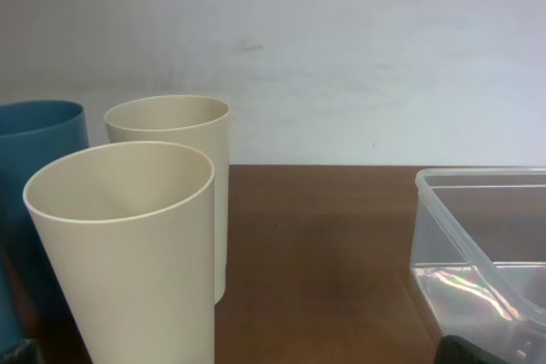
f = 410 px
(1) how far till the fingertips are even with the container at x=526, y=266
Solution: Approx. 26.5 cm.
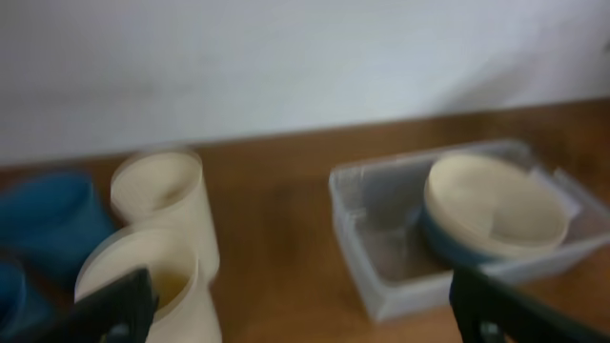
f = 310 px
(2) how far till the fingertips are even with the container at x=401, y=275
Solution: Approx. 24.6 cm.
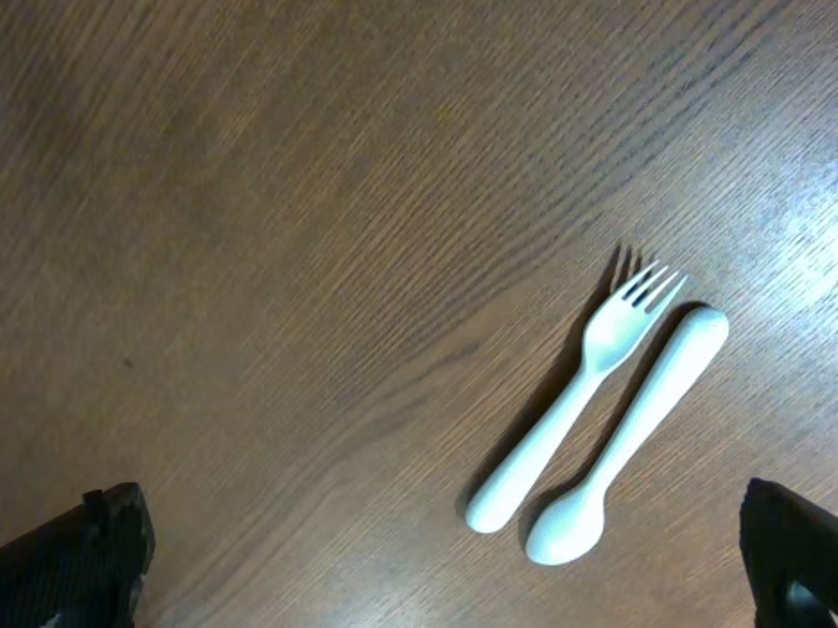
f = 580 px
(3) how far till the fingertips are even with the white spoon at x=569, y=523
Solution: Approx. 14.8 cm.
